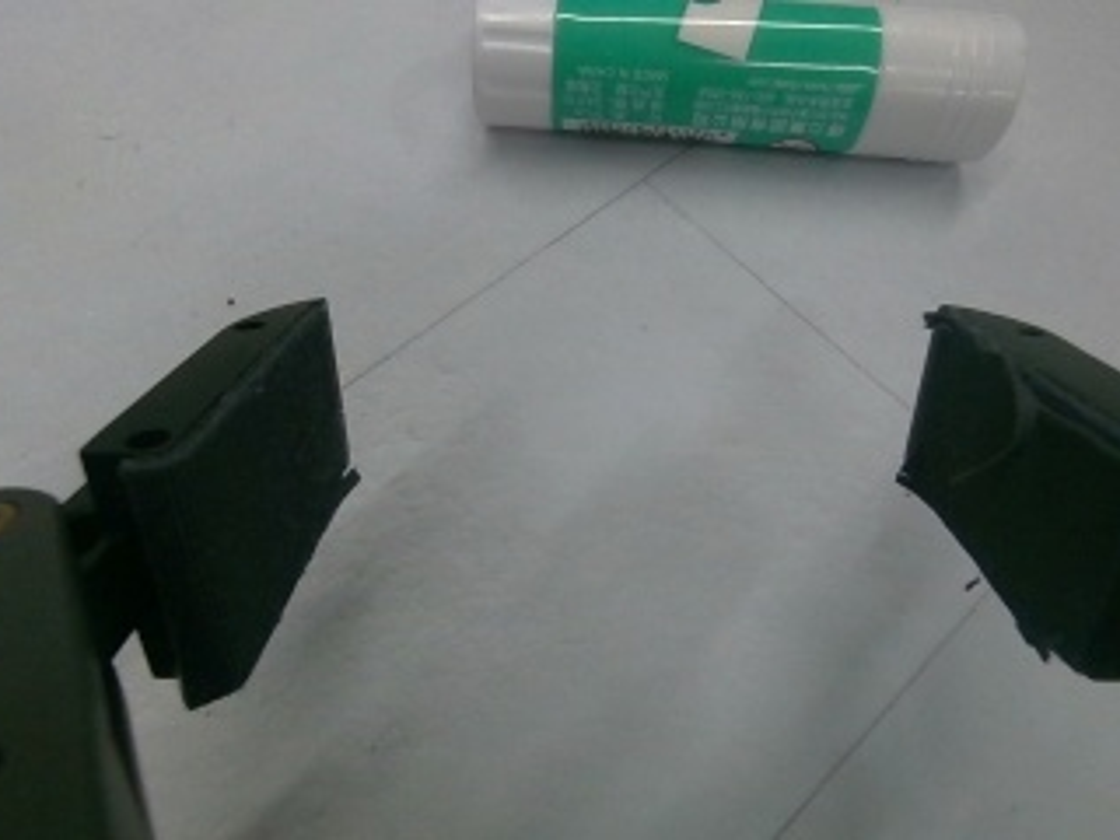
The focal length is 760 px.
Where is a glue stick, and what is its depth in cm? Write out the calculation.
Position in the image: (747, 78)
Edge pixels: (474, 48), (1019, 90)
Size in pixels = sqrt((1019 - 474)**2 + (90 - 48)**2) = 547 px
Physical size ~ 9.5 cm
Depth = focal length * physical size / size in pixels = 760 * 9.5 / 547 = 13.2 cm
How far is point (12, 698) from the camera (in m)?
0.050
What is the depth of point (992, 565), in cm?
8.6
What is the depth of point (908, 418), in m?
0.127
